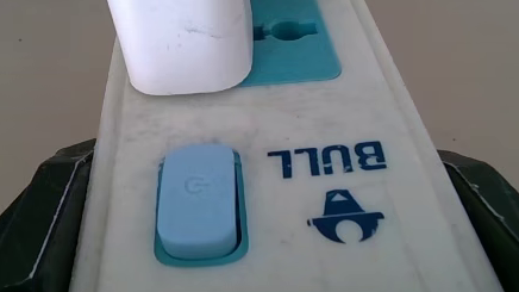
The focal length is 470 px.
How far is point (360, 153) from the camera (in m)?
0.076
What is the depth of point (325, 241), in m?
0.066
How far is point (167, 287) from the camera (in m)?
0.062
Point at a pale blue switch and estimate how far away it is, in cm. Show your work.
Pixel: (197, 228)
Edge pixels: (197, 144), (197, 259)
Size in the image = 259 - 144 = 115 px
Real size ≈ 1.7 cm
Depth = focal length · real size / size in the image = 470 · 1.7 / 115 = 6.9 cm
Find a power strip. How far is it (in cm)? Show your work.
Pixel: (324, 132)
Edge pixels: (77, 260), (411, 100)
Size in the image = √((411 - 77)² + (260 - 100)²) = 370 px
Real size ≈ 6.1 cm
Depth = focal length · real size / size in the image = 470 · 6.1 / 370 = 7.7 cm
